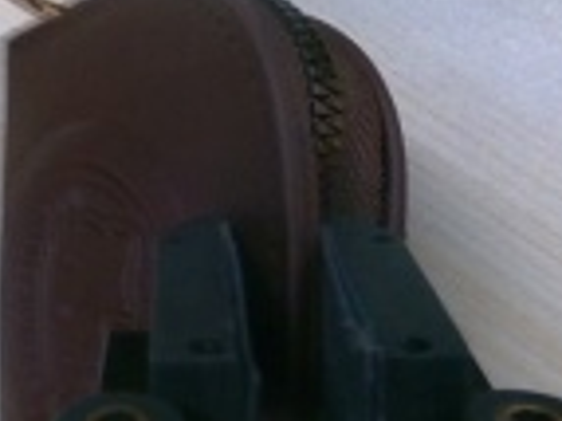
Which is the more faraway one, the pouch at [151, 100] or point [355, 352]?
The pouch at [151, 100].
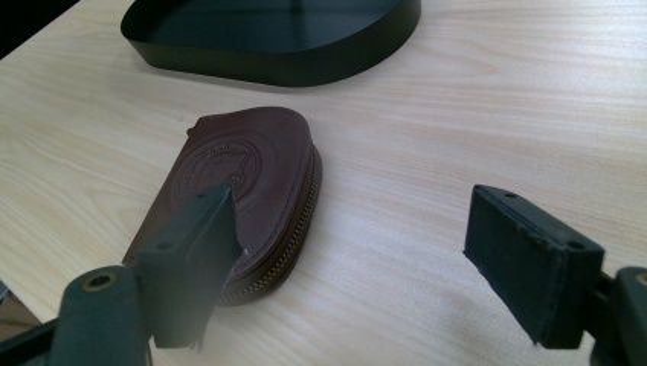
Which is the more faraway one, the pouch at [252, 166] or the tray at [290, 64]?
The tray.
